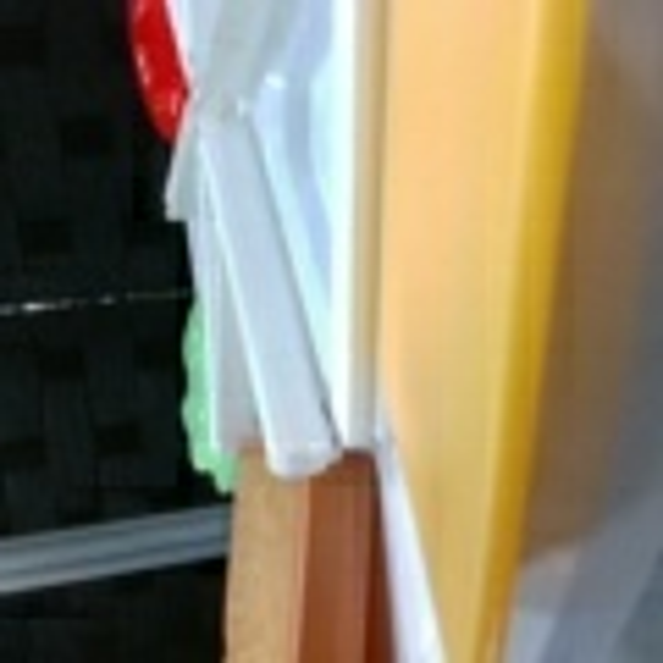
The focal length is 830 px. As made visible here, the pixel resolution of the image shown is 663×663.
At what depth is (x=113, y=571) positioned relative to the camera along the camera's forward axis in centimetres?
54.1

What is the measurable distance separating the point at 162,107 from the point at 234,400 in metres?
0.145

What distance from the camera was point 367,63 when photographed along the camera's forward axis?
0.112m

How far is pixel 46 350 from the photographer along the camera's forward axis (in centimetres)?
67.2

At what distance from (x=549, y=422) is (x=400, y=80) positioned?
0.048 m

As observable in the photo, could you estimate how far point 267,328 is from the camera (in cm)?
15.3

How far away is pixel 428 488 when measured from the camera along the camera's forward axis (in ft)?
0.298

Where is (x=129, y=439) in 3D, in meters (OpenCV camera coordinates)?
(-0.195, 0.070, 0.714)

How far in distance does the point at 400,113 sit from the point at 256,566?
114mm

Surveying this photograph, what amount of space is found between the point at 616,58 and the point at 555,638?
60 mm

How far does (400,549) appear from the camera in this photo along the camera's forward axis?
13.9 cm

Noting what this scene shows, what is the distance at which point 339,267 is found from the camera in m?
0.127

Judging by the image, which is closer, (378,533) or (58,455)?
(378,533)

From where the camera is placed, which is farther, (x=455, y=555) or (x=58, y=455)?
(x=58, y=455)

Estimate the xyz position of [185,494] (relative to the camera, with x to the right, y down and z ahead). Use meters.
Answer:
(-0.155, 0.123, 0.750)

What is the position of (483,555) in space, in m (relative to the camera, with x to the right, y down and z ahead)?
(0.010, 0.016, 0.067)

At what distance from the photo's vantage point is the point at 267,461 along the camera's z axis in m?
0.191

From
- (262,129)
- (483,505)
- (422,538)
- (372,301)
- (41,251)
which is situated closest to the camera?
(483,505)

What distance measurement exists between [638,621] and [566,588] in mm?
11

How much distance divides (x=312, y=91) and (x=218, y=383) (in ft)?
0.257

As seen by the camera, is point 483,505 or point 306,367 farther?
point 306,367

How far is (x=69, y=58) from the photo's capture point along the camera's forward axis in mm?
579

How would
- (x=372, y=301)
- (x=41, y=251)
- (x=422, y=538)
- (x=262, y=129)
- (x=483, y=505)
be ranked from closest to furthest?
(x=483, y=505), (x=422, y=538), (x=372, y=301), (x=262, y=129), (x=41, y=251)
